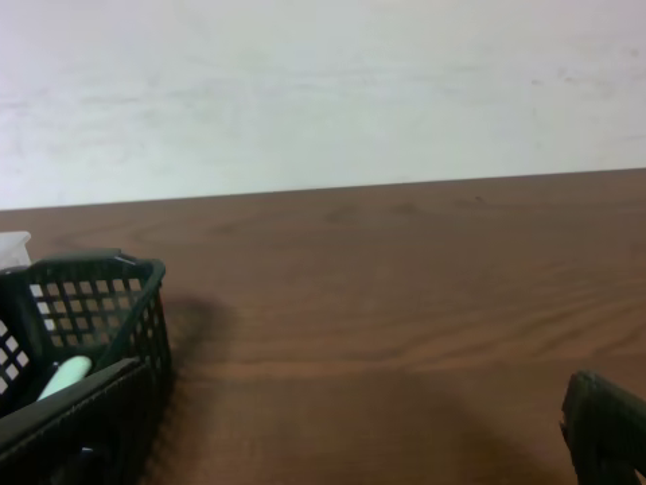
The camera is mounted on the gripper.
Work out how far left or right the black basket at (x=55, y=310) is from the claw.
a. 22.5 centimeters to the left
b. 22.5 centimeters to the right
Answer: a. 22.5 centimeters to the left
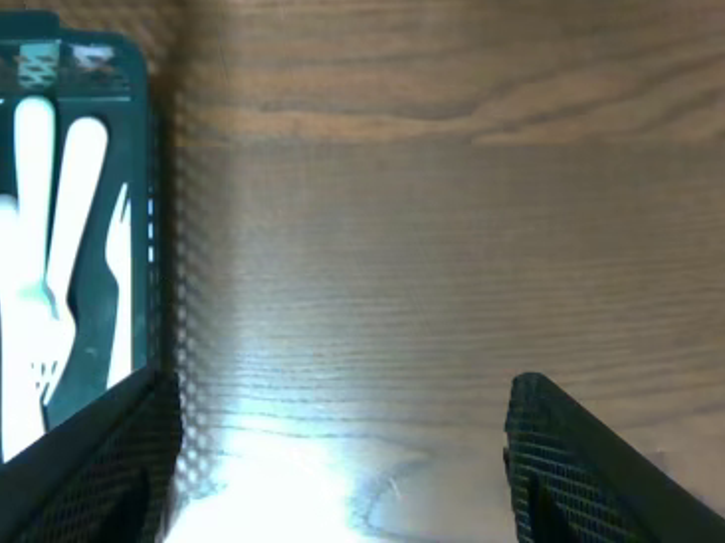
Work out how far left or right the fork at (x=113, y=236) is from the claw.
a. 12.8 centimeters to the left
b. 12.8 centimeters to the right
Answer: a. 12.8 centimeters to the left
